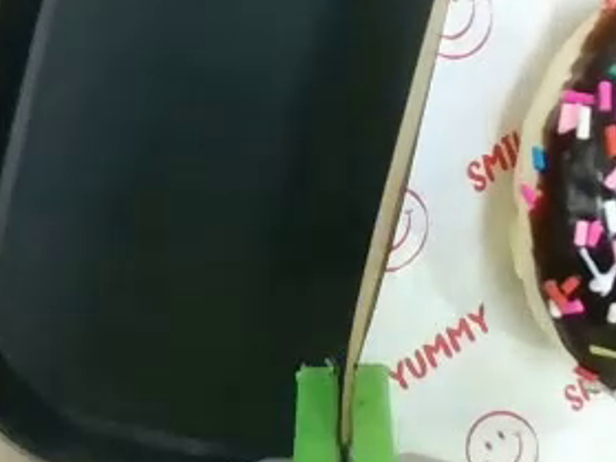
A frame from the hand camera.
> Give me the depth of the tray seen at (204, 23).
0.231 m
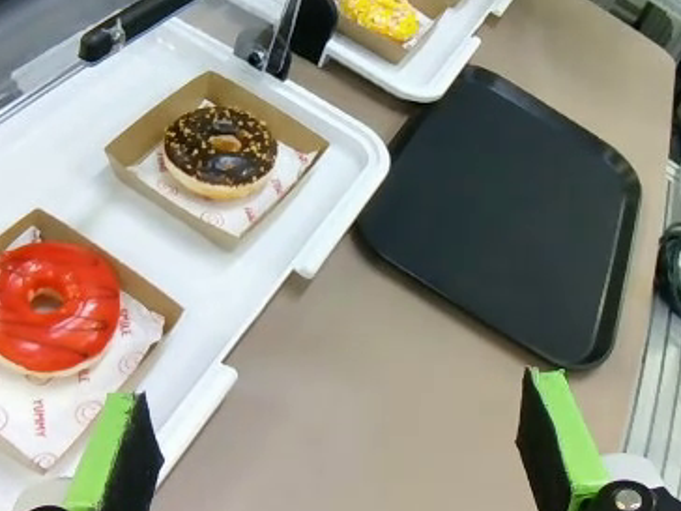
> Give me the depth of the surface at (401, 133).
0.654 m
